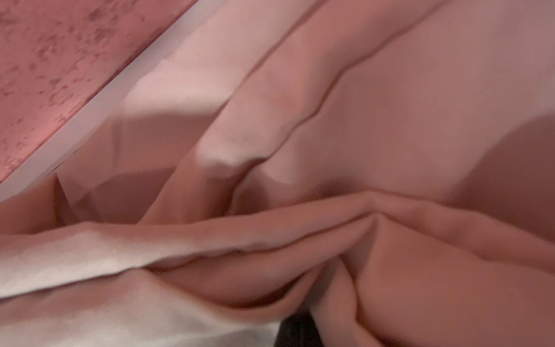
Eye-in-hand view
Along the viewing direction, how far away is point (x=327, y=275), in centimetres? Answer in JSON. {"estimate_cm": 9.5}
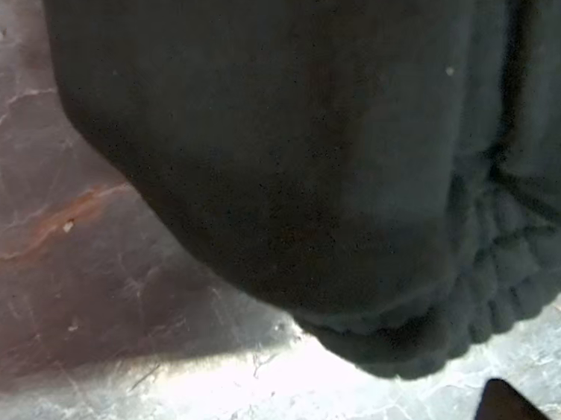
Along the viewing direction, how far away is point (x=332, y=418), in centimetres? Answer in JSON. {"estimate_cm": 16.1}
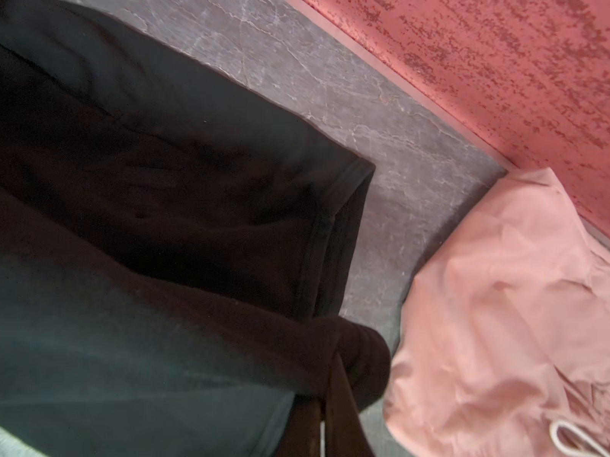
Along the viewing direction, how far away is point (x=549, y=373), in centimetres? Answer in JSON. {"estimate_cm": 24.1}
